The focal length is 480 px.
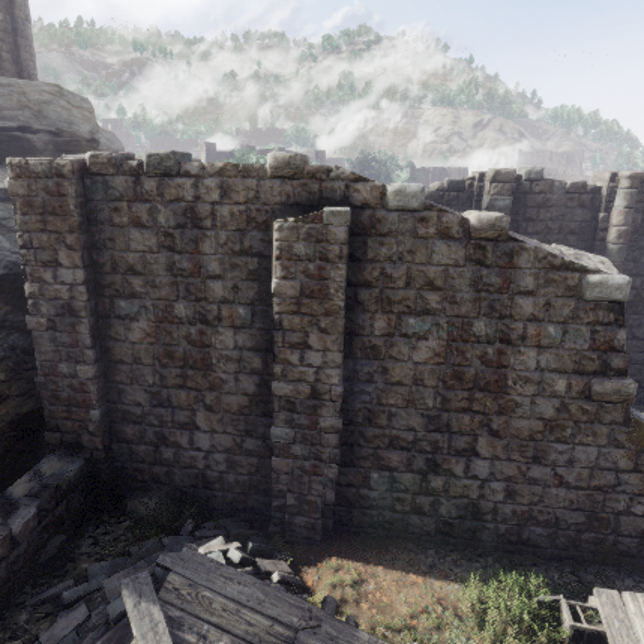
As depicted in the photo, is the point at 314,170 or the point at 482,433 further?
the point at 482,433

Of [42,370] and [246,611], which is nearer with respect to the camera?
[246,611]

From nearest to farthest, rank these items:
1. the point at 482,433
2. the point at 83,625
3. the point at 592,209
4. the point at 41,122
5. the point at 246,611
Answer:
1. the point at 246,611
2. the point at 83,625
3. the point at 482,433
4. the point at 592,209
5. the point at 41,122

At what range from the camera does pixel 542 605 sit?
8392 millimetres

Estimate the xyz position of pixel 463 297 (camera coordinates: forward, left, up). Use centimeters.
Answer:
(869, -255, 46)

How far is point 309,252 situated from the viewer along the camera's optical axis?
8362mm

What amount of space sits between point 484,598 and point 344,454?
11.1ft

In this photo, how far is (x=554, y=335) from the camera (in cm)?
870

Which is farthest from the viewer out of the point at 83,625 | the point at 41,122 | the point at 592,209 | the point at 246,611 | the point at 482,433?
the point at 41,122

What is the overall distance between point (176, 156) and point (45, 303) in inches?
156

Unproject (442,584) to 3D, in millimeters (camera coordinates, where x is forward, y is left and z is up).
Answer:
(9232, -2224, -4839)

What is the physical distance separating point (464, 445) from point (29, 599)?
819cm

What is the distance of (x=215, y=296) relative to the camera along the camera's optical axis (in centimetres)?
926

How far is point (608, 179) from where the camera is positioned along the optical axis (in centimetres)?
1599

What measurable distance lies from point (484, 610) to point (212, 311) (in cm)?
723

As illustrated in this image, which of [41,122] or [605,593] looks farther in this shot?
[41,122]

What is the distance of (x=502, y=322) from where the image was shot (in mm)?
8736

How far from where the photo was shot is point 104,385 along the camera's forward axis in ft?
33.5

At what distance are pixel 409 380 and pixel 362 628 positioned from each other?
164 inches

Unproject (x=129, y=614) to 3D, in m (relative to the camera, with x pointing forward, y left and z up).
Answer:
(6.51, 2.52, -3.81)

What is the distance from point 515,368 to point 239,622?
6.12 m

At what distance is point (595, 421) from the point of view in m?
9.10

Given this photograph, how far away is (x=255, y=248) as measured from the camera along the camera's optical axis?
886 cm
